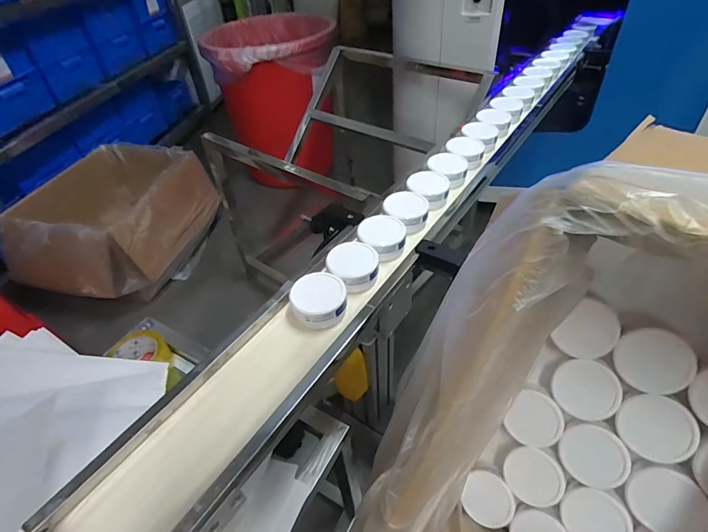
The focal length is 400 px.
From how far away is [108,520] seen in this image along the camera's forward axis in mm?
396

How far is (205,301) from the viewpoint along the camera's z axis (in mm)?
1511

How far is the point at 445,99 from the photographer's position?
130.3 centimetres

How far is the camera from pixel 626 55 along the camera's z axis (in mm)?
1093

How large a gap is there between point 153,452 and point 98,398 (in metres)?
0.22

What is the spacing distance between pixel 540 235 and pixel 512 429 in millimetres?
544

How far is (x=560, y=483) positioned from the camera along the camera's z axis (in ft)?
1.69

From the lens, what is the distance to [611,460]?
486mm

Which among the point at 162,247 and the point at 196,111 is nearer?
the point at 162,247

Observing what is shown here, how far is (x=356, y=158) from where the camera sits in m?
1.60

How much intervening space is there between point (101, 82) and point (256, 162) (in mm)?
728

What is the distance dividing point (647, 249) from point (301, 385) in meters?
0.36

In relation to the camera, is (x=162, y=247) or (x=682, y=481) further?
(x=162, y=247)

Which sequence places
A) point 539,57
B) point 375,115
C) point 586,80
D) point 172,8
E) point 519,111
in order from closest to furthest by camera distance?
point 519,111
point 539,57
point 586,80
point 375,115
point 172,8

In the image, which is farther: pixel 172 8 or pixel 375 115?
pixel 172 8

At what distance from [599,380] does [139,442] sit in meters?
0.54

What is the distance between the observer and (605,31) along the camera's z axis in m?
1.39

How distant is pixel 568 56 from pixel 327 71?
0.73 m

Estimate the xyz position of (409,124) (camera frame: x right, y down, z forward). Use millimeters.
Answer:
(196, -505, 1427)

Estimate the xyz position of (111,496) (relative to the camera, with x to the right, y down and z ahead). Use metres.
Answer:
(-0.248, 0.236, 0.410)

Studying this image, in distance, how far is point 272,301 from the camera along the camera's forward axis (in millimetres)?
550

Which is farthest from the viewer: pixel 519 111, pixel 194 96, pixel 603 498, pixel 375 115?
pixel 194 96

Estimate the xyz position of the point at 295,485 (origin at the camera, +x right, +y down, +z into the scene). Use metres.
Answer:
(-0.081, 0.301, 0.551)
